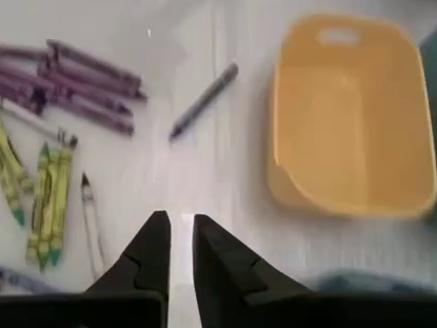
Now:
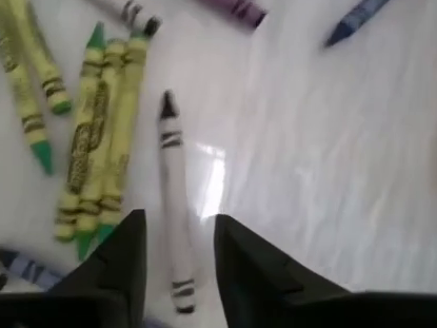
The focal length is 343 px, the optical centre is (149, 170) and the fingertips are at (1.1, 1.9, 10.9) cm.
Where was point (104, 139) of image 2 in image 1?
[51, 202]
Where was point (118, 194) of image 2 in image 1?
[60, 230]
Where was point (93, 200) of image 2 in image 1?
[47, 235]
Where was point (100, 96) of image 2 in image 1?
[47, 180]
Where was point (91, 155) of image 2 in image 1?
[44, 211]
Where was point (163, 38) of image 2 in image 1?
[80, 145]
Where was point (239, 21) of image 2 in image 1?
[121, 132]
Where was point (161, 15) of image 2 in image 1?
[77, 134]
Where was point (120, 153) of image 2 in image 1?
[60, 208]
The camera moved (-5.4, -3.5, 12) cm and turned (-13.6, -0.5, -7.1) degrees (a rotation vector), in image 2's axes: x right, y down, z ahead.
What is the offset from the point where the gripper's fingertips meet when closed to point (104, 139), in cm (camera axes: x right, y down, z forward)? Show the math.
Same point in image 1: (51, 202)
Lens distortion: small
Corrected for the turn = (51, 202) rotated by (13.6, 0.5, 7.1) degrees = (55, 108)
Parallax in x = 55 - 104 = -49 px
Pixels from centre = 55 - 149 = -94 px
Depth = (focal length * move right - pixels from centre * move ahead) / parallax = (343 * (-5.4) - (-94) * 12) / (-49) = (-1852.2 - (-1128)) / (-49) = -724.2 / (-49) = 14.8 cm
Right of the camera = (x - centre x) * depth / focal length = (104 - 149) * 14.8 / 343 = -1.9 cm
Down from the camera = (y - centre y) * depth / focal length = (139 - 170) * 14.8 / 343 = -1.3 cm
From the fingertips = (right, down, depth) - fingertips = (-1.9, -1.3, 14.8) - (1.1, 1.9, 10.9) = (-3.0, -3.2, 3.9) cm
Would the fingertips close on that exact spot? no
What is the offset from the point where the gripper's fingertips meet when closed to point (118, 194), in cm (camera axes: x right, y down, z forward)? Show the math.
Same point in image 1: (60, 230)
Lens distortion: small
Corrected for the turn = (60, 230) rotated by (13.6, 0.5, 7.1) degrees = (62, 137)
Parallax in y = 137 - 194 = -57 px
Pixels from centre = 137 - 170 = -33 px
Depth = (focal length * move down - pixels from centre * move ahead) / parallax = (343 * (-3.5) - (-33) * 12) / (-57) = (-1200.5 - (-396)) / (-57) = -804.5 / (-57) = 14.1 cm
Right of the camera = (x - centre x) * depth / focal length = (118 - 149) * 14.1 / 343 = -1.3 cm
Down from the camera = (y - centre y) * depth / focal length = (194 - 170) * 14.1 / 343 = 1.0 cm
From the fingertips = (right, down, depth) - fingertips = (-1.3, 1.0, 14.1) - (1.1, 1.9, 10.9) = (-2.4, -0.9, 3.2) cm
Would the fingertips close on that exact spot? no
